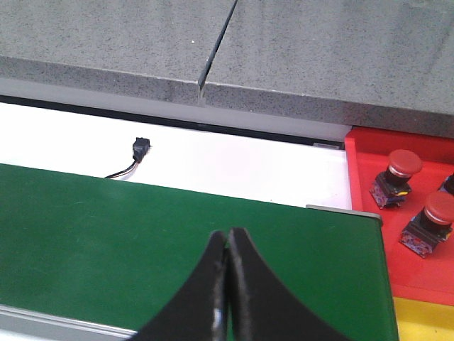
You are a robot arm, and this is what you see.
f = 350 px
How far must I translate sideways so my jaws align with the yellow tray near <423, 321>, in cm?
From here, 19.4 centimetres right.

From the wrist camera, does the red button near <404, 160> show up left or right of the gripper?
Easy: right.

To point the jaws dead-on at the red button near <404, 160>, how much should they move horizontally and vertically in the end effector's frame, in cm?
Shift 20.4 centimetres right and 7.0 centimetres down.

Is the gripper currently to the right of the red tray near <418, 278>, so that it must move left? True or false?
false

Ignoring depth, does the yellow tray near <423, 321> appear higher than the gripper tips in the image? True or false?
False.

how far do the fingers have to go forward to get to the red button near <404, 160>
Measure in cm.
Approximately 28.7 centimetres.

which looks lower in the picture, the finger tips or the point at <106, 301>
In the picture, the point at <106, 301> appears lower than the finger tips.

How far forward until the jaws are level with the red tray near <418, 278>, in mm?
That'd be 223 millimetres.

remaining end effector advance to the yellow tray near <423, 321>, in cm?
17.8 centimetres along the approach axis.

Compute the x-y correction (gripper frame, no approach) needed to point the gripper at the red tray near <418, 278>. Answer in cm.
Shift 20.9 centimetres right and 18.6 centimetres down.

